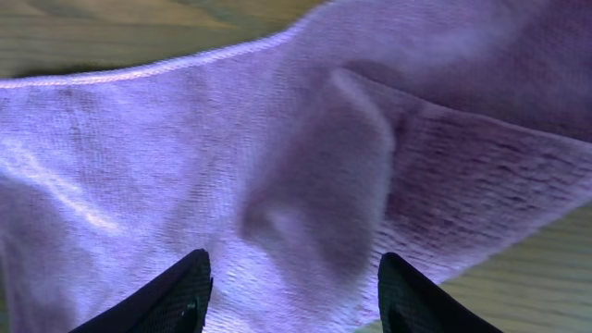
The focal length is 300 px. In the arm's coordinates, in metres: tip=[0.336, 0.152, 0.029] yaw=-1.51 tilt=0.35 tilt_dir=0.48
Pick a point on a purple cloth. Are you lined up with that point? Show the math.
Purple cloth: at (375, 133)
Spot straight below the gripper: (304, 239)
Gap right in the picture ≈ 0.028 m
Gap up in the picture ≈ 0.044 m
Picture right, in the arm's axes = (cos(yaw), sin(yaw)) = (cos(-1.51), sin(-1.51)) = (0.061, -0.998)
Picture up, in the arm's axes = (-sin(yaw), cos(yaw)) = (0.998, 0.061)
Move = gap right · picture right + gap up · picture up = 0.028 · (0.061, -0.998) + 0.044 · (0.998, 0.061) = (0.046, -0.025) m
Goal = tip + move = (0.336, 0.152) + (0.046, -0.025) = (0.382, 0.127) m
Length of the move = √(0.046² + (-0.025)²) = 0.052 m
Lined up (within 0.02 m)? 0.052 ≥ 0.02, so no
